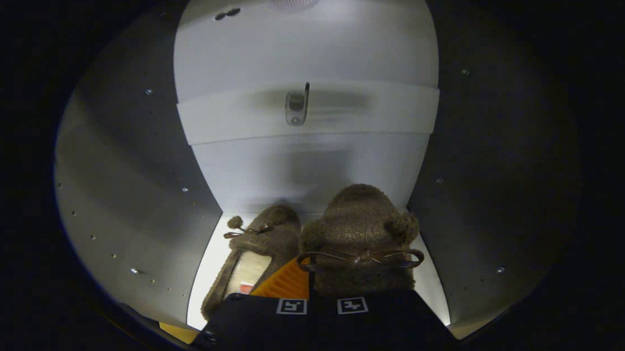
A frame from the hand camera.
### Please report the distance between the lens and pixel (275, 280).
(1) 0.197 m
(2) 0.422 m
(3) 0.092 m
3

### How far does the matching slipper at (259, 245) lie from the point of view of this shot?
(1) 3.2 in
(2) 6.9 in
2

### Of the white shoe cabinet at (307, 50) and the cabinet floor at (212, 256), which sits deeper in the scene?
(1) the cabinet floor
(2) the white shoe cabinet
1

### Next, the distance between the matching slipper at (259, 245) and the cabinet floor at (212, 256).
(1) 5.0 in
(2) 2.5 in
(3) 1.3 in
1

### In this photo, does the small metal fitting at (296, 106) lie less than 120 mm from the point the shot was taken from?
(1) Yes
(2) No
2

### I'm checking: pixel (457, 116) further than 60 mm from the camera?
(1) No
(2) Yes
2

